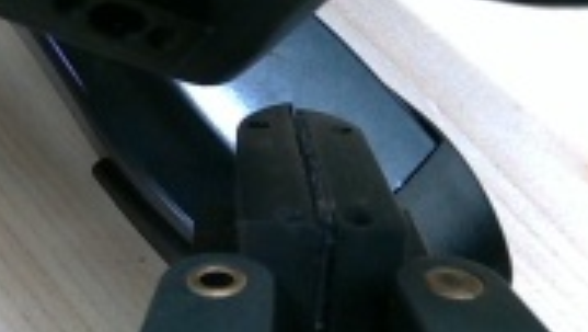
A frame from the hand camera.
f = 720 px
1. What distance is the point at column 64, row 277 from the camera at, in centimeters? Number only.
11.9
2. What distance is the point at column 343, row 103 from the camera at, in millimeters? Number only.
125
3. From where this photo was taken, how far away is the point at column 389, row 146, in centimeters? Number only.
12.2
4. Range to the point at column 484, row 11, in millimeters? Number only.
161
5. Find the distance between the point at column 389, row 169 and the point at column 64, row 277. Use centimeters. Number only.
5.7
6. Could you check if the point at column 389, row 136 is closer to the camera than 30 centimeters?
Yes
